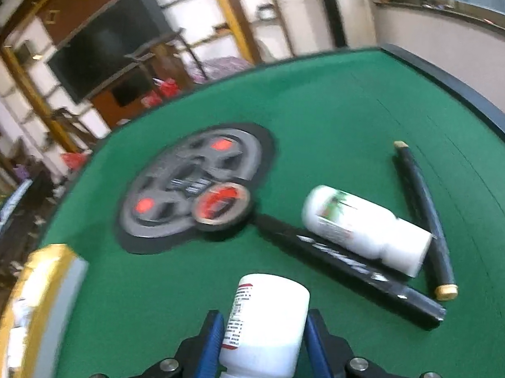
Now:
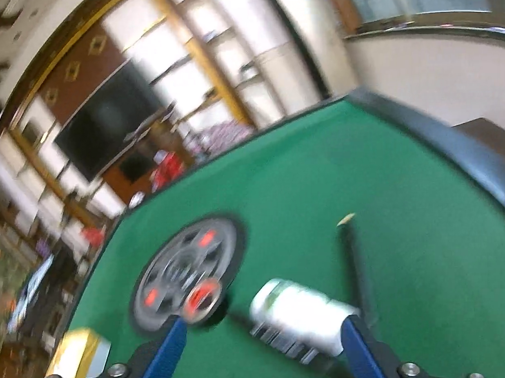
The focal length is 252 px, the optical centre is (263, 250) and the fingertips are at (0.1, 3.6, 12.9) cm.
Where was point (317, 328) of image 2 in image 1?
[393, 241]
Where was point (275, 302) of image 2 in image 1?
[338, 207]
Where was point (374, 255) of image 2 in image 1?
[431, 184]
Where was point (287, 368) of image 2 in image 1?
[344, 289]
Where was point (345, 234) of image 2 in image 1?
[400, 157]
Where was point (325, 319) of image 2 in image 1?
[400, 233]
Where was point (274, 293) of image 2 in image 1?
[336, 198]
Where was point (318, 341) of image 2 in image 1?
[395, 255]
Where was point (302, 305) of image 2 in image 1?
[372, 215]
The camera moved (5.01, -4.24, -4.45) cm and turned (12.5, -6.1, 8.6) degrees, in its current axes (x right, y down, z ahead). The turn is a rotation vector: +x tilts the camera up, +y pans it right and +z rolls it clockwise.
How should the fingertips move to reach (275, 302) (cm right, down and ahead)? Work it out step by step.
Same point in image 1: (338, 207)
Lens distortion: small
With the camera's turn undone = (338, 207) rotated by (-12.5, 6.1, -8.6) degrees = (363, 249)
Disparity in x = 363 - 275 = 88 px
Pixels from centre = 363 - 263 = 100 px
Depth = (focal length · move right - pixels from centre · move ahead) / disparity = (252 · 5.01 - 100 · (-4.45)) / 88 = (1262.52 - (-445)) / 88 = 1707.52 / 88 = 19.4 cm
Right of the camera = (x - centre x) · depth / focal length = (275 - 263) · 19.4 / 252 = 0.9 cm
Down from the camera = (y - centre y) · depth / focal length = (302 - 250) · 19.4 / 252 = 4.0 cm
From the fingertips = (right, down, depth) - fingertips = (0.9, 4.0, 19.4) - (0.1, 3.6, 12.9) = (0.8, 0.4, 6.5) cm
Between the fingers? no
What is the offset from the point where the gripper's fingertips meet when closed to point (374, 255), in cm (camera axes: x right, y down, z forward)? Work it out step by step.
Same point in image 1: (431, 184)
Lens distortion: too large to triangulate
Estimated depth ≈ 21.0 cm
Right of the camera ≈ 10.0 cm
Down from the camera ≈ 0.5 cm
From the fingertips = (right, down, depth) - fingertips = (10.0, 0.5, 21.0) - (0.1, 3.6, 12.9) = (9.9, -3.1, 8.1) cm
Between the fingers? no
